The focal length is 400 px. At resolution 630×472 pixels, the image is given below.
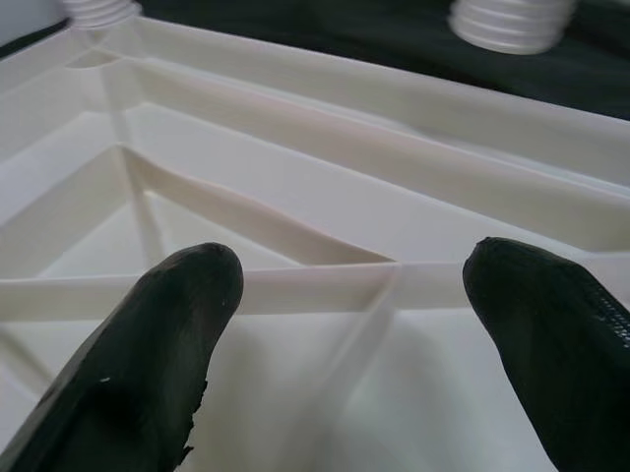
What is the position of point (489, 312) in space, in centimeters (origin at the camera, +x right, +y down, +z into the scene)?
(3.9, 1.8, 9.2)

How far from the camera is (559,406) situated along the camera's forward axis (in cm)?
6.7

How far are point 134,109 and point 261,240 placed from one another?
14.3cm

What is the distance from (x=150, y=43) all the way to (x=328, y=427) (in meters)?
0.26

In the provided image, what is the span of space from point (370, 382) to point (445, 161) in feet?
0.33

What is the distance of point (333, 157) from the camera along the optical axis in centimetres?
20.2

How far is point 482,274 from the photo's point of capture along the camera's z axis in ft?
0.30

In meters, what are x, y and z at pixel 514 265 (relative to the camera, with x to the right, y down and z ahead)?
(0.039, 0.006, 0.081)

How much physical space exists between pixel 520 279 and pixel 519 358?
1.6 cm

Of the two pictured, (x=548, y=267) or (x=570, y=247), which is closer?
(x=548, y=267)

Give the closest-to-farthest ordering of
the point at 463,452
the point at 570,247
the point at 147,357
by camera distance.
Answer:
the point at 147,357 < the point at 463,452 < the point at 570,247

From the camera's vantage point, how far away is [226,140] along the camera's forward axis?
0.727ft

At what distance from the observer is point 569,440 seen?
6.6cm

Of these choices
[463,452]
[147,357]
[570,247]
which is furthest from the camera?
[570,247]

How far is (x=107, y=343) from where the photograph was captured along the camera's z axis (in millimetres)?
60

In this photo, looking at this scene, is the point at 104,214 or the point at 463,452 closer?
the point at 463,452

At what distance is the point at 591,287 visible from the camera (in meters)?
0.07

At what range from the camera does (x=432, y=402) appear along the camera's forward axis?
0.401ft

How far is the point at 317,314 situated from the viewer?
5.59 inches

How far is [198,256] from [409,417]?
3.20 inches

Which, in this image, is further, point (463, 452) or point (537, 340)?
point (463, 452)

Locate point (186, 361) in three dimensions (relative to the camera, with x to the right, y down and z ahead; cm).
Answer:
(-2.3, 2.2, 7.0)

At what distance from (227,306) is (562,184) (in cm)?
13.5
